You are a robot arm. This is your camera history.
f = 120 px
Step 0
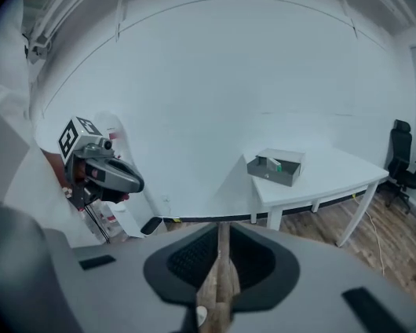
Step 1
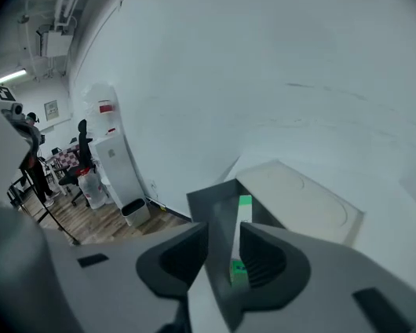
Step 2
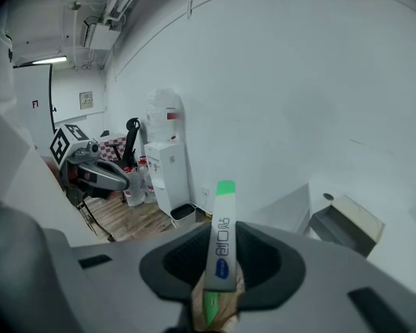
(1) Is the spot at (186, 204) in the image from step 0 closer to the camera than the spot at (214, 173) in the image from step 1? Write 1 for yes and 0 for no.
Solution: 0
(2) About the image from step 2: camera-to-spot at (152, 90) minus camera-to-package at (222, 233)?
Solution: 73.5 centimeters
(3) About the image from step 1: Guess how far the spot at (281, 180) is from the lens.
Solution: 20.3 centimeters
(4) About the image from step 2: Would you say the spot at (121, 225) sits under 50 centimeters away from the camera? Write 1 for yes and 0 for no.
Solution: 0
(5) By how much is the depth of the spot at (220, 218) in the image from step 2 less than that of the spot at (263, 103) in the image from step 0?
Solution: 61.6 centimeters
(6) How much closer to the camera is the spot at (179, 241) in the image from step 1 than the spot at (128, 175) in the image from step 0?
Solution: 11.8 centimeters
